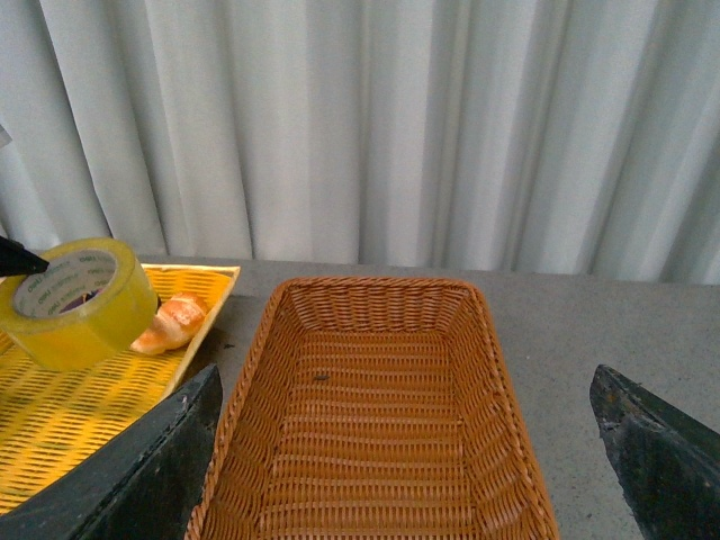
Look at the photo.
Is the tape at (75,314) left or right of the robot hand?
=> Left, I think.
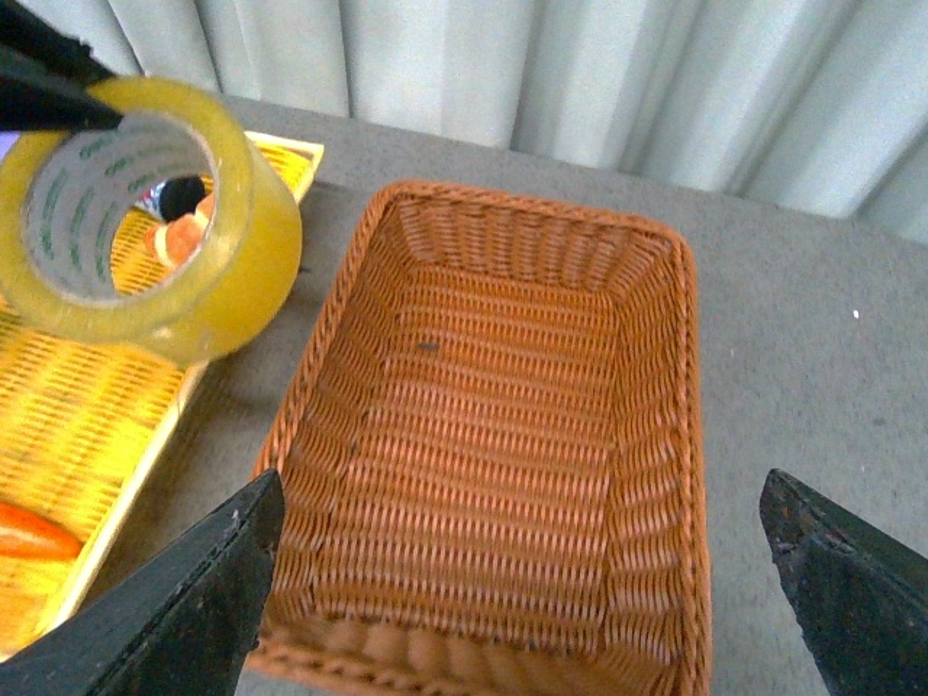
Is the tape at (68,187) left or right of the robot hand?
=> Left, I think.
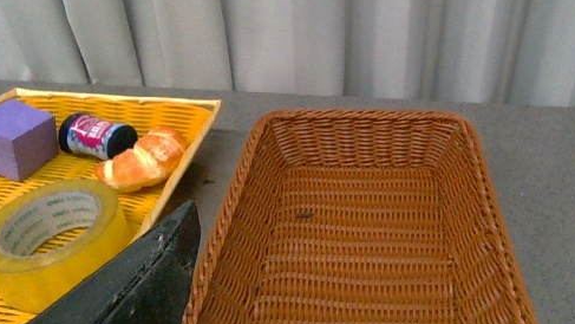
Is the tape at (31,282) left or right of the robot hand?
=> Left, I think.
